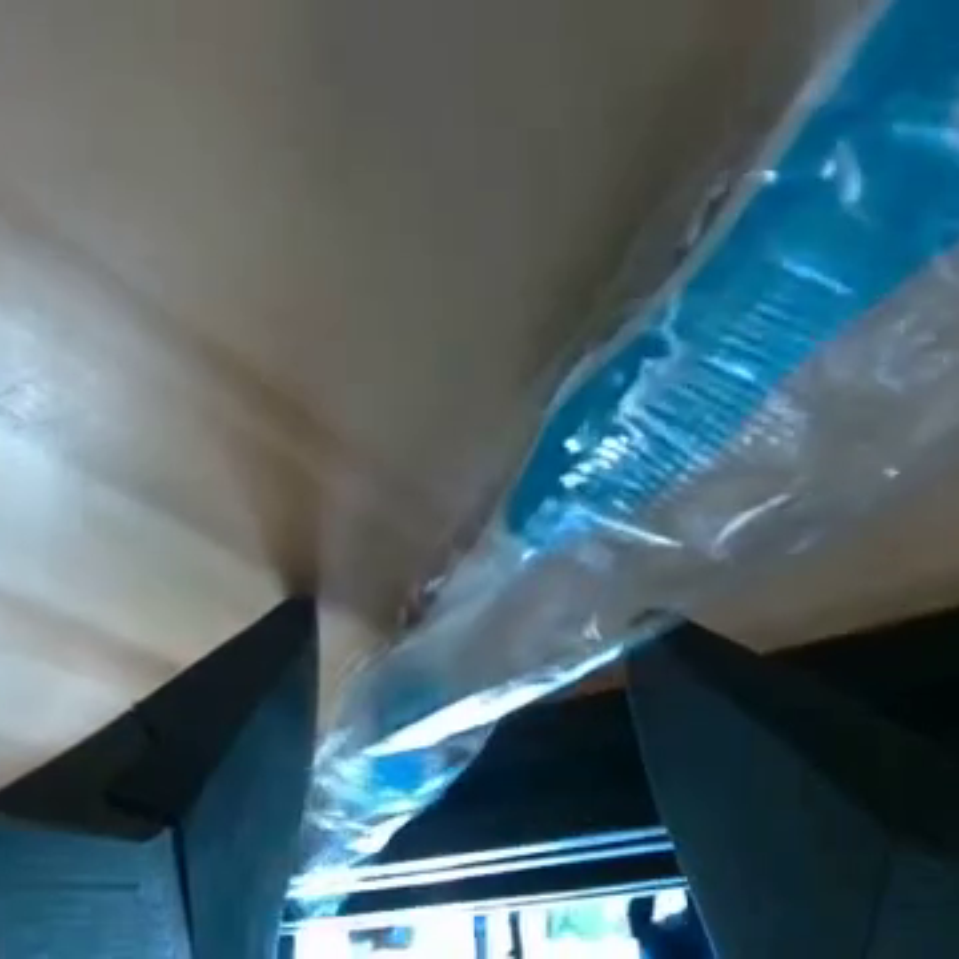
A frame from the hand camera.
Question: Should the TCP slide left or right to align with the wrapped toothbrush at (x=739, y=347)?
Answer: Right, judging by the image.

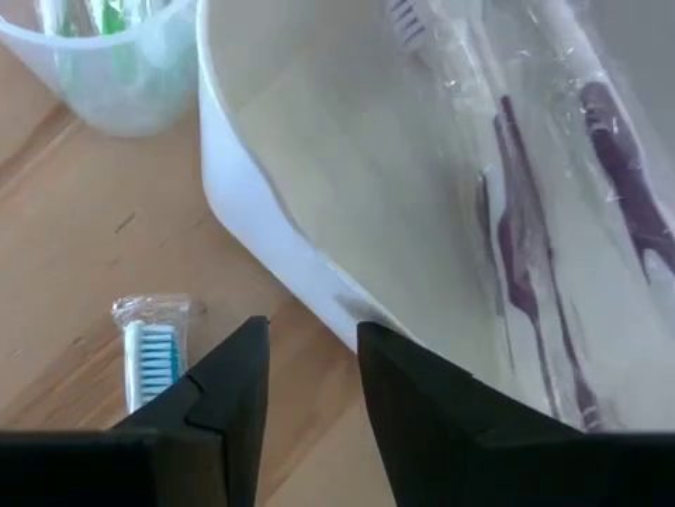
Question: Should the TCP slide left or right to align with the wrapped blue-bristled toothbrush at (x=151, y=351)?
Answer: Left, judging by the image.

